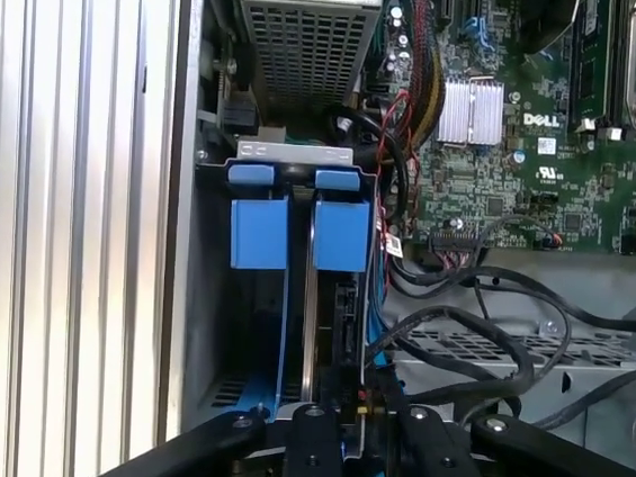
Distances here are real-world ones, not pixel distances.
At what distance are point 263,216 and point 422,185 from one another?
0.561 feet

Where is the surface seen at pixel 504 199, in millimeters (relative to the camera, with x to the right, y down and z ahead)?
(132, -27, 313)

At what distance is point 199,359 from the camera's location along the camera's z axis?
0.201 m

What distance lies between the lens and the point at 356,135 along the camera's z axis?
0.285 m

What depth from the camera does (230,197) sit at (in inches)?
7.16

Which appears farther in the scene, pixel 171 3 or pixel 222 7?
pixel 171 3

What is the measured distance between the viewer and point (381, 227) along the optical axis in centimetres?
25.2

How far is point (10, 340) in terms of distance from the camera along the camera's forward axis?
1.022ft

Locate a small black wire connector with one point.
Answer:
(358, 403)

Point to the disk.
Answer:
(341, 237)

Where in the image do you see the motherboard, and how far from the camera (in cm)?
(525,188), 31.5 cm

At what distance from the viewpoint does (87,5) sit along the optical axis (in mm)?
322

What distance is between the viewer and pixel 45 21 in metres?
0.319

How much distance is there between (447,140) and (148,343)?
256 mm

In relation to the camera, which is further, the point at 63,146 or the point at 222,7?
the point at 63,146

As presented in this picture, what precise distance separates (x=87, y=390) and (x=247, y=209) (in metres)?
0.234

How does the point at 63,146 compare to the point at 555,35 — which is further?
the point at 63,146

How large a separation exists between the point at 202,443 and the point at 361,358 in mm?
93

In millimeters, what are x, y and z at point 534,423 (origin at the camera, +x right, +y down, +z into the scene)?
(113, 97, 228)

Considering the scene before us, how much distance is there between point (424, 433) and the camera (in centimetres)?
9.8
